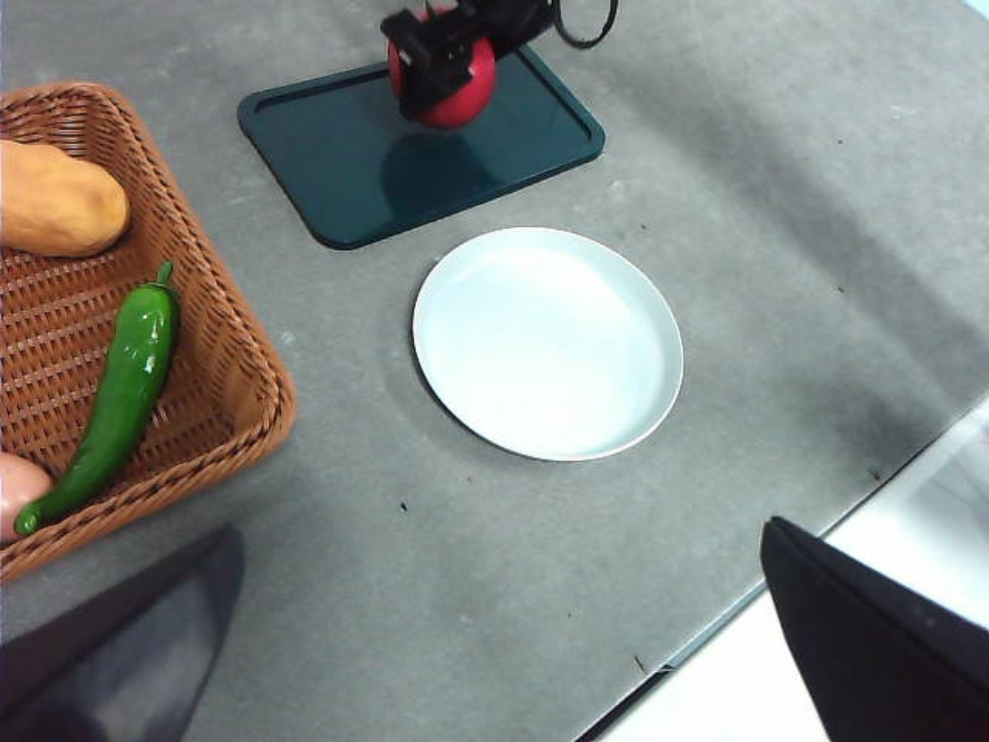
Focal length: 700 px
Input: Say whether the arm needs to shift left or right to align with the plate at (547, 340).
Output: right
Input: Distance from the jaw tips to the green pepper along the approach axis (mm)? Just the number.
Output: 260
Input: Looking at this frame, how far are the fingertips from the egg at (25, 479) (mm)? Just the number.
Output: 319
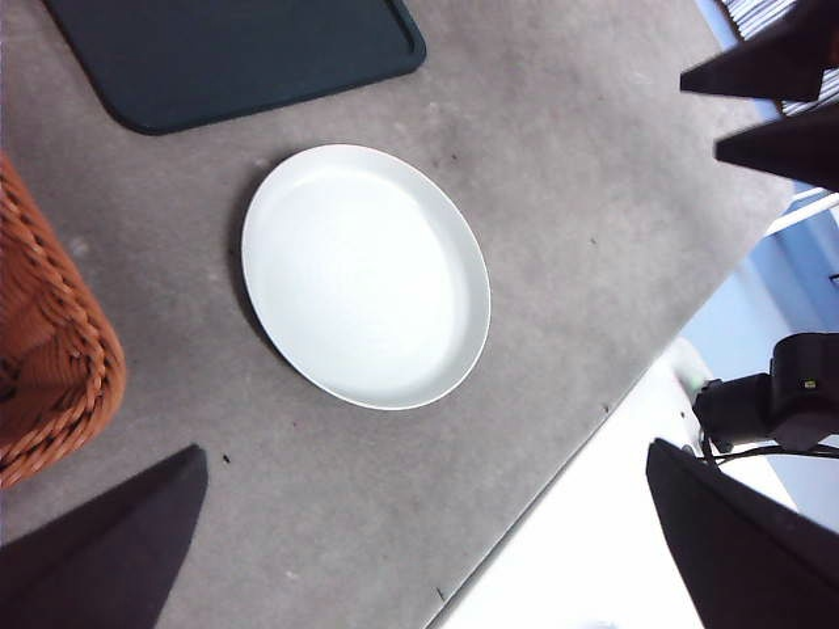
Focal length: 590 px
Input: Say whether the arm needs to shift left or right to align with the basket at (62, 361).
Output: left
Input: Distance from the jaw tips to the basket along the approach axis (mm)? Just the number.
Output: 125
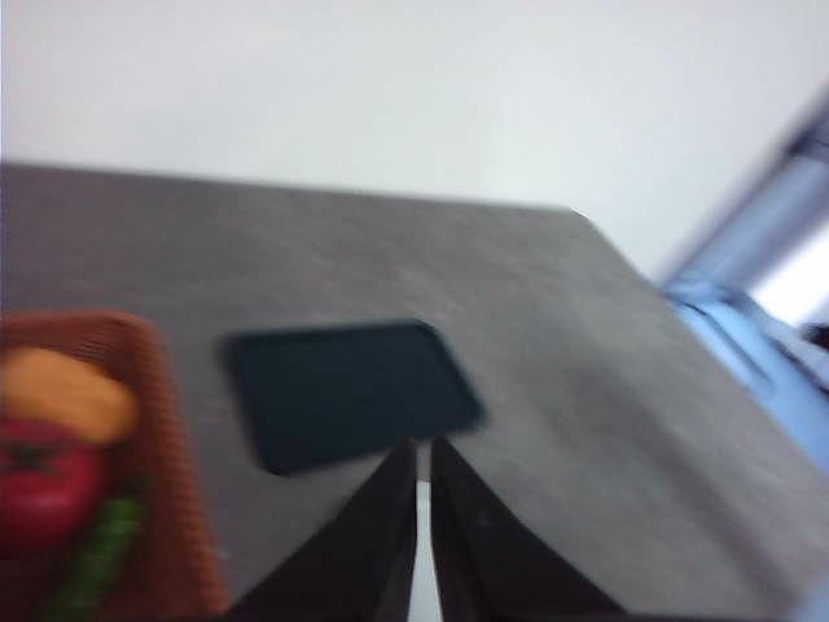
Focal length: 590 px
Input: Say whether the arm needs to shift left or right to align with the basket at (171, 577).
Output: left
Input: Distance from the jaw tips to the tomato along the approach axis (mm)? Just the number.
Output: 200
